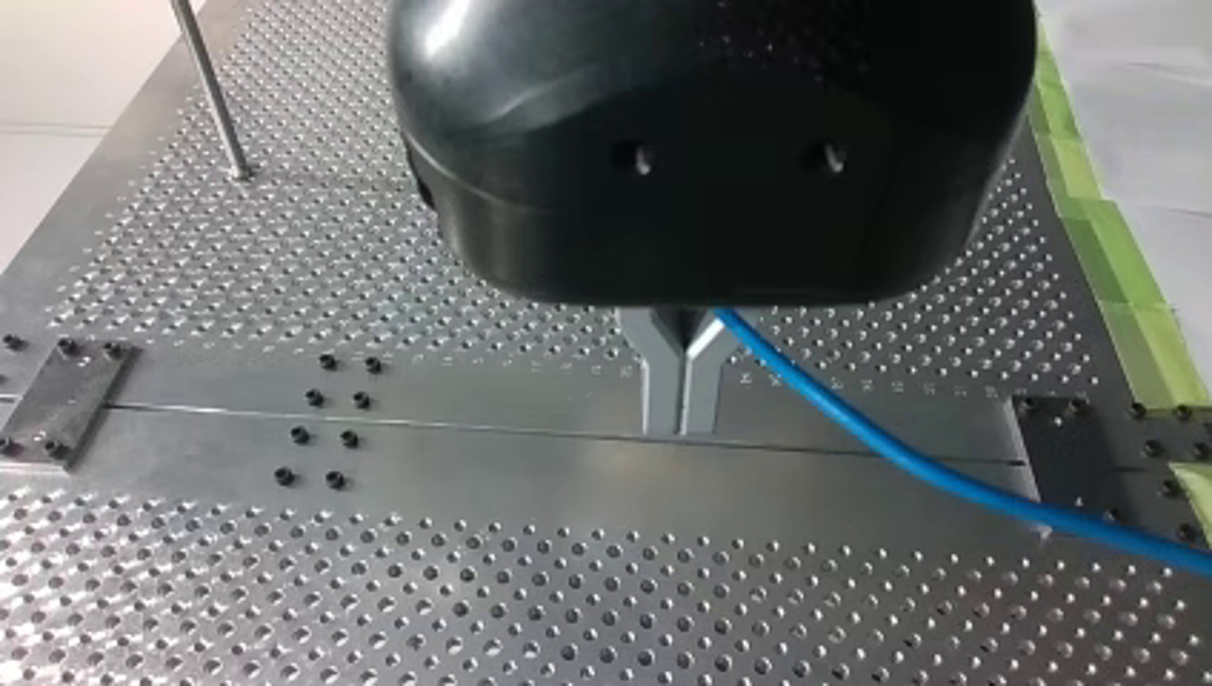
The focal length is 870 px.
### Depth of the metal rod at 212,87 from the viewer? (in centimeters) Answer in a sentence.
The z-distance from the camera to the metal rod at 212,87 is 64.3 cm.

